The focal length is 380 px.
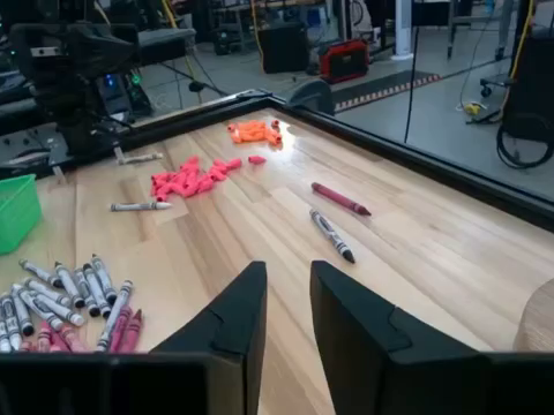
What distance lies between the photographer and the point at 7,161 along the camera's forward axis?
0.76m

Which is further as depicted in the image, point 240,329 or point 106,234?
point 106,234

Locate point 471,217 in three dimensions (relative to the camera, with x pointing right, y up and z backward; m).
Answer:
(0.181, -0.009, -0.357)

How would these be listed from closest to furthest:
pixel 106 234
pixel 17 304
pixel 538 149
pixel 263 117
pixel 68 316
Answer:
pixel 68 316 → pixel 17 304 → pixel 106 234 → pixel 263 117 → pixel 538 149

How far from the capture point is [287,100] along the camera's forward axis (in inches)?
27.51

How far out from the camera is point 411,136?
2640 millimetres

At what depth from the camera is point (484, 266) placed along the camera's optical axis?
0.990ft

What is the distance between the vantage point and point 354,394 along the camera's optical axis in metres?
0.08

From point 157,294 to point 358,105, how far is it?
3363 millimetres

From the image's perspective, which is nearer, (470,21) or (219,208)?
(219,208)

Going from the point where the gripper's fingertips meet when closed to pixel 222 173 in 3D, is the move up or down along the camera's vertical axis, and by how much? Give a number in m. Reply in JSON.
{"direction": "up", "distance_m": 0.067}

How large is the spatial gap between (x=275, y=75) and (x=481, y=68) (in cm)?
218.3

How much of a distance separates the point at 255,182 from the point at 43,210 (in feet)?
1.03

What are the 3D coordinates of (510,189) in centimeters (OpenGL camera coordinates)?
(21.6, 1.6, -35.6)

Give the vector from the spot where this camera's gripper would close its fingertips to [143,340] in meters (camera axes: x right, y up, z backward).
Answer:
(-0.108, -0.084, -0.174)

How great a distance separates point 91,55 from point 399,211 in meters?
0.42

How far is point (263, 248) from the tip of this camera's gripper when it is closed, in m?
0.26

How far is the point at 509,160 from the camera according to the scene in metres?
2.06

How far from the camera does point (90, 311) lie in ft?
1.02

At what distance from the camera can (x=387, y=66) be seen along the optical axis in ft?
14.52

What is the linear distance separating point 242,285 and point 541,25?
8.816ft

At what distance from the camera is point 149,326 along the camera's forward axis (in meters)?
0.29

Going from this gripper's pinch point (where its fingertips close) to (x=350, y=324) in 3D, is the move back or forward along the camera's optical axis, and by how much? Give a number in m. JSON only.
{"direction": "back", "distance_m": 0.031}

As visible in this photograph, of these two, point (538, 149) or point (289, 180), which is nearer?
point (289, 180)

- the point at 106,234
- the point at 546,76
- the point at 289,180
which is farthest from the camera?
the point at 546,76

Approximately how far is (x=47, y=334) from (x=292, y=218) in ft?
0.81

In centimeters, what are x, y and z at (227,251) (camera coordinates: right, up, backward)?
(-4.9, -4.4, -36.7)
